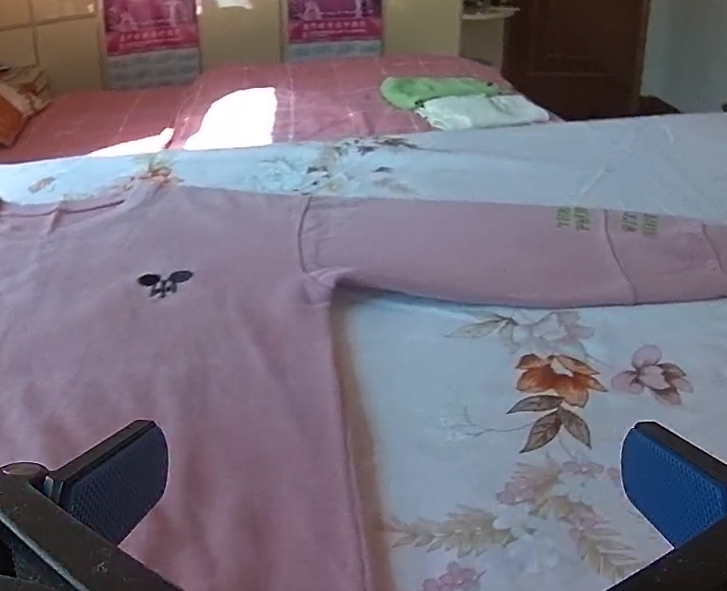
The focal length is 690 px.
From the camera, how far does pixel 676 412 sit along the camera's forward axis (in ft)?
1.09

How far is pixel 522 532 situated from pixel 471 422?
0.238 feet

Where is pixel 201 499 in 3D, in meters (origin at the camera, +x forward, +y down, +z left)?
(0.295, 0.091, 0.073)

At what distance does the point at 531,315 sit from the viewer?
0.42 m

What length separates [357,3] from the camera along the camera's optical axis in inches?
98.71

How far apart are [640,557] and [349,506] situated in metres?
0.13

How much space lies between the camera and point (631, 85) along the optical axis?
3.29 metres

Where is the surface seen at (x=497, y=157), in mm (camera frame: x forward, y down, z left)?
(626, -127, -124)

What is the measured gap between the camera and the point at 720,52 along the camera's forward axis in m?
2.79

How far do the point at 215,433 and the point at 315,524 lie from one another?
77 millimetres

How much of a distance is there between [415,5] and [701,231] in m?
2.33

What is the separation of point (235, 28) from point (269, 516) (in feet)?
8.21

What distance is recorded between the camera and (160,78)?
2.53 meters

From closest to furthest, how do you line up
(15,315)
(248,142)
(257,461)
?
1. (257,461)
2. (15,315)
3. (248,142)

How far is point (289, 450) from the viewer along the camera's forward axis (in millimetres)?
321

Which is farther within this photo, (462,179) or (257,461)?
(462,179)

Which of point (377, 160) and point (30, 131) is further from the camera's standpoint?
point (30, 131)

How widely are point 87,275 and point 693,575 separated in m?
0.46

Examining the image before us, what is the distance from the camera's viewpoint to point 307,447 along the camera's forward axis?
32.2 centimetres

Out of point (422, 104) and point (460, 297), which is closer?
point (460, 297)

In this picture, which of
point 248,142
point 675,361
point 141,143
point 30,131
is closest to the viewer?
point 675,361

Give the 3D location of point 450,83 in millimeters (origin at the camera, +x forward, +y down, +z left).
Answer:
(1751, -554, -226)

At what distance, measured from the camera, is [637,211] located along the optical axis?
523 mm
